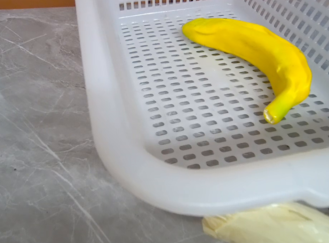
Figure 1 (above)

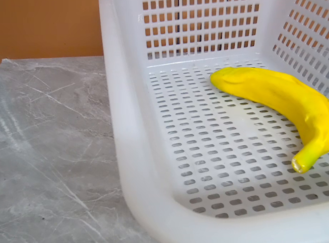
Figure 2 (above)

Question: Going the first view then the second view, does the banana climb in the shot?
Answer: no

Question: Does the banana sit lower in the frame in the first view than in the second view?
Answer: no

